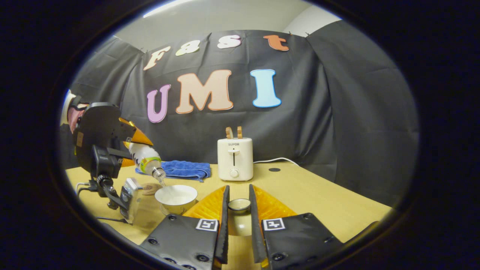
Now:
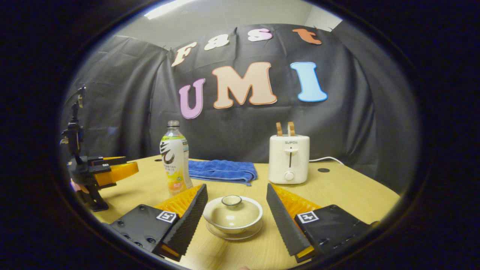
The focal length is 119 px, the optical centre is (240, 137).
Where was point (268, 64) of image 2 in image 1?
[229, 72]
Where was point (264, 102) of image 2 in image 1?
[221, 108]
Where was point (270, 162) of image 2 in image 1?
[218, 161]
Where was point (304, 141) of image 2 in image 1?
[246, 143]
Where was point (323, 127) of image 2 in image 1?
[276, 130]
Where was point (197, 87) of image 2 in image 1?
[163, 92]
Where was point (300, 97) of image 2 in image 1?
[255, 103]
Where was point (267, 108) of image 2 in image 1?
[224, 114]
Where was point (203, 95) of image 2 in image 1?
[167, 100]
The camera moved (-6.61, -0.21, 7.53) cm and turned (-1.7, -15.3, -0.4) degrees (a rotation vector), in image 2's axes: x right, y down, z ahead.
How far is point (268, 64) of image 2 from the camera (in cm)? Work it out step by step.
In image 1: (229, 72)
Lens distortion: too large to triangulate
Depth: about 62.0 cm
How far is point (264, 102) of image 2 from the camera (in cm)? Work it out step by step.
In image 1: (221, 108)
Lens distortion: too large to triangulate
Depth: about 66.7 cm
